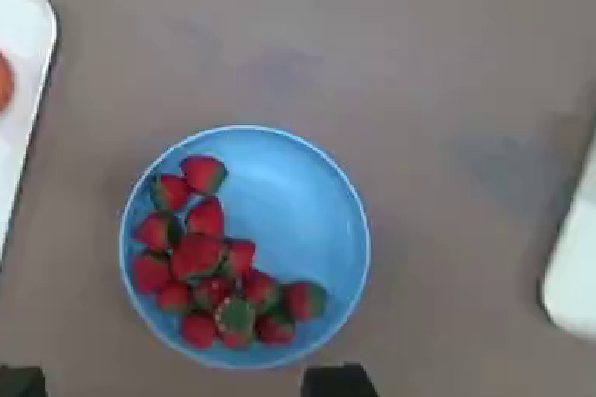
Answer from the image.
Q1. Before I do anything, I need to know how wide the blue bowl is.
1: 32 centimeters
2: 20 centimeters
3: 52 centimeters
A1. 2

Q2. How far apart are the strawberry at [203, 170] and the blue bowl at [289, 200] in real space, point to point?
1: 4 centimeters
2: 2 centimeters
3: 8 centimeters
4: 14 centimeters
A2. 3

